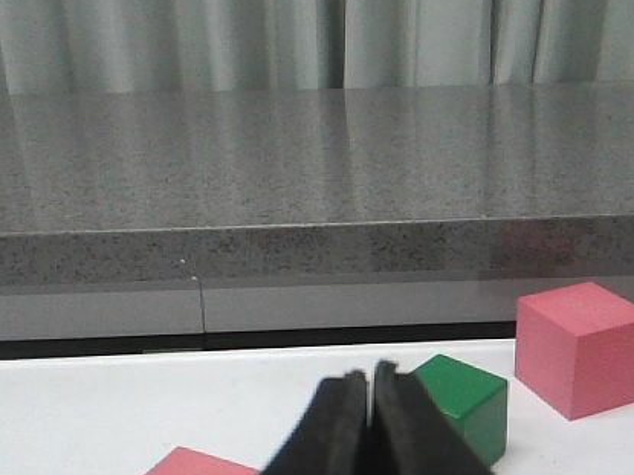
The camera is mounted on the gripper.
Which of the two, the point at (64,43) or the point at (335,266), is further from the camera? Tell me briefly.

Looks like the point at (64,43).

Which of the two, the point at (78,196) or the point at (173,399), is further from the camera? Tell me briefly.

Looks like the point at (78,196).

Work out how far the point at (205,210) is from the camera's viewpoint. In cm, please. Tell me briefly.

Somewhere near 57.5 centimeters.

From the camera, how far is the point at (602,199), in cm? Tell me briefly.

55.2 centimeters or so.

